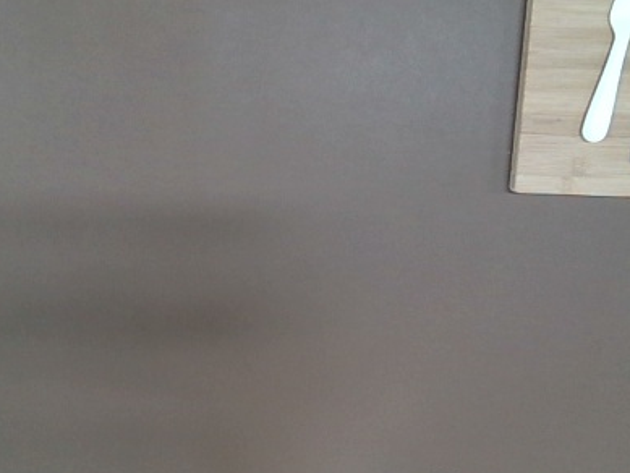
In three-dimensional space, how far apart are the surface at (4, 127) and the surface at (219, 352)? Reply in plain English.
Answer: Roughly 30.5 centimetres.
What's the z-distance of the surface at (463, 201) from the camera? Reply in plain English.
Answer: Roughly 61.3 centimetres from the viewpoint.
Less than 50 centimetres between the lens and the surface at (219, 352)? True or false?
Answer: False
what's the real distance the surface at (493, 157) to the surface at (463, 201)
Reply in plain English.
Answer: Straight line: 4.9 centimetres.
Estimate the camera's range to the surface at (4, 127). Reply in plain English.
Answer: That's 59.2 centimetres.
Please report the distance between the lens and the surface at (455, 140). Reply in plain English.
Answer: It's about 60.3 centimetres away.
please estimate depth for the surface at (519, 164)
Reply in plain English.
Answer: 59.4 centimetres.
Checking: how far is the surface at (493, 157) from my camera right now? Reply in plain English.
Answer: Somewhere near 60.6 centimetres.
